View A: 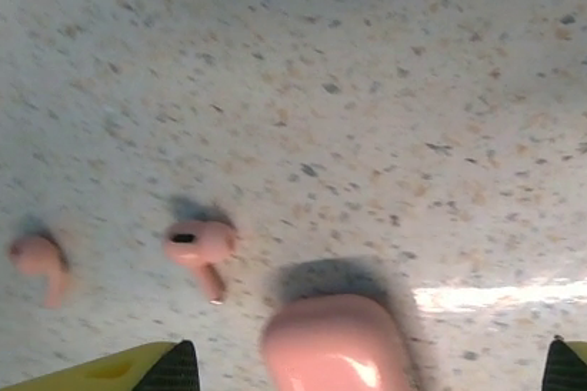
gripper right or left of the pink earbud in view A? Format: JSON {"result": "right"}
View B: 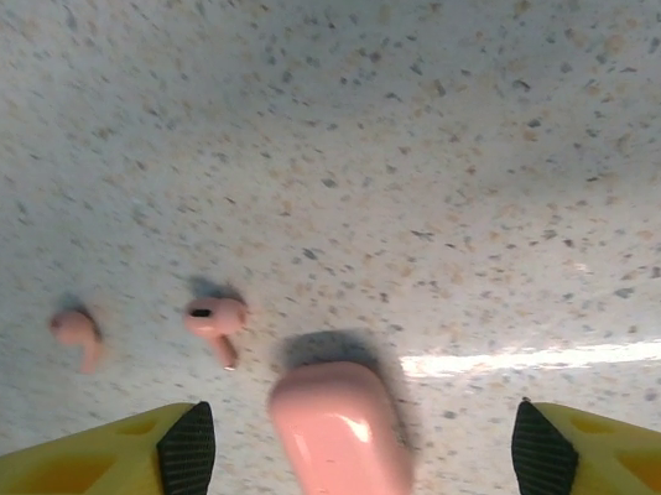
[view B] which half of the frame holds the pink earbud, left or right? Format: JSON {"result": "left"}
